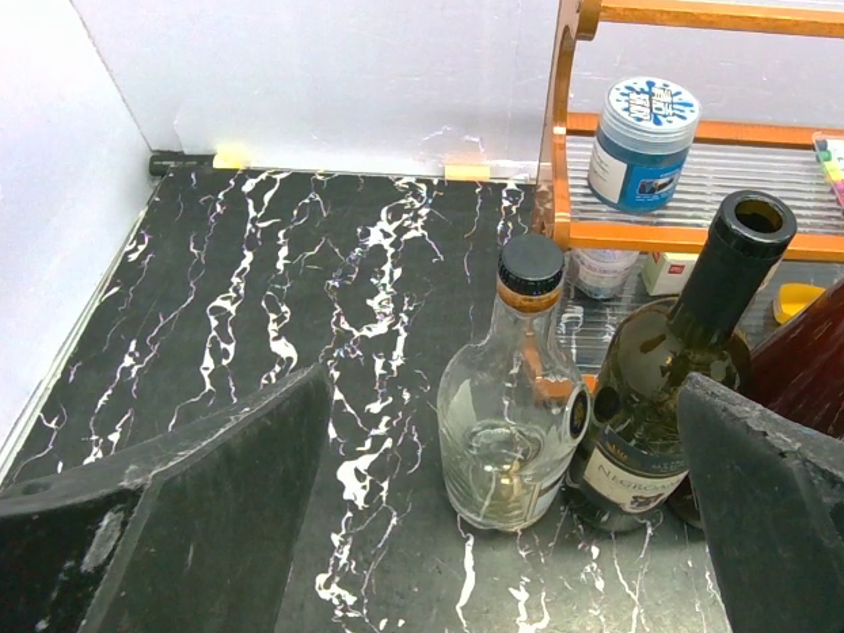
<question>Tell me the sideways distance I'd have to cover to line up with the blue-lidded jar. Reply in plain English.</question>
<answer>Roughly 9.1 centimeters right.</answer>
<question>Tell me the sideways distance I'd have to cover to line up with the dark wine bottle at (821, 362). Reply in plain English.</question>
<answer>Roughly 15.6 centimeters right.</answer>
